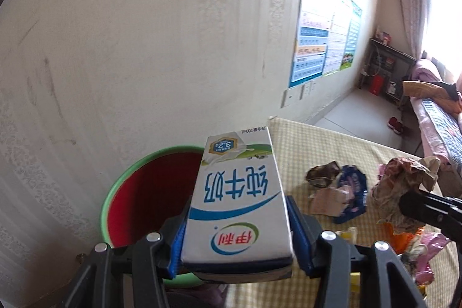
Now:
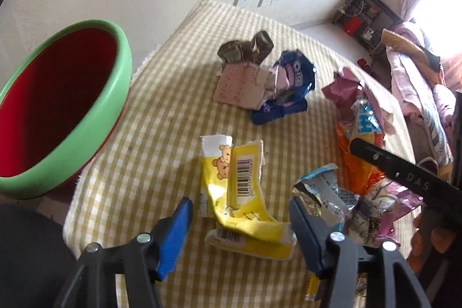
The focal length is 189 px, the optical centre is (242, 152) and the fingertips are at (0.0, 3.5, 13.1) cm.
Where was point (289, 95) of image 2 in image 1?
[353, 201]
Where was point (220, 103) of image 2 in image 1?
[314, 214]
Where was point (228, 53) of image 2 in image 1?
[314, 180]
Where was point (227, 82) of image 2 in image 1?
[317, 201]
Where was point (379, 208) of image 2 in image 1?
[414, 255]
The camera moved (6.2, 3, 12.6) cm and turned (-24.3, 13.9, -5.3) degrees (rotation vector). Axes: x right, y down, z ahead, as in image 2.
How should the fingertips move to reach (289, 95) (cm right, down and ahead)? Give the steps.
Match in image 1: (353, 201)
Lens distortion: too large to triangulate
Depth: about 17.5 cm
Right of the camera: about 4.6 cm
Down from the camera: about -5.6 cm
Offset = (right, down, depth) - fingertips = (4.6, -5.6, 17.5) - (0.0, 3.5, 13.1) = (4.6, -9.1, 4.4) cm
Between the fingers? no
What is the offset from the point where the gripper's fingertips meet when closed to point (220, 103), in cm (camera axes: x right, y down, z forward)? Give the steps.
Match in image 1: (314, 214)
Lens distortion: too large to triangulate
Depth: about 19.3 cm
Right of the camera: about -2.2 cm
Down from the camera: about -5.2 cm
Offset = (right, down, depth) - fingertips = (-2.2, -5.2, 19.3) - (0.0, 3.5, 13.1) = (-2.2, -8.7, 6.2) cm
Between the fingers? no
